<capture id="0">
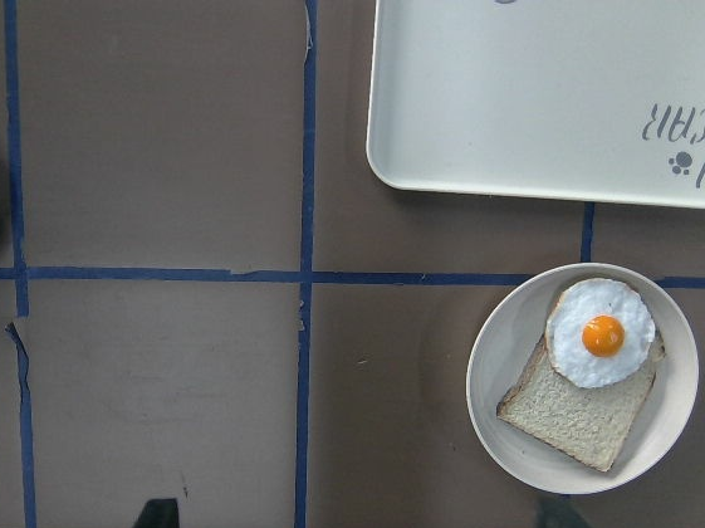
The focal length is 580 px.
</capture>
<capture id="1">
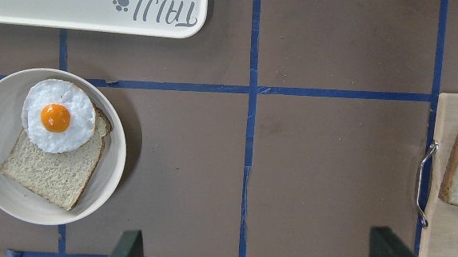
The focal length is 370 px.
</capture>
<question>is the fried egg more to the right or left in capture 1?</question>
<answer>left</answer>
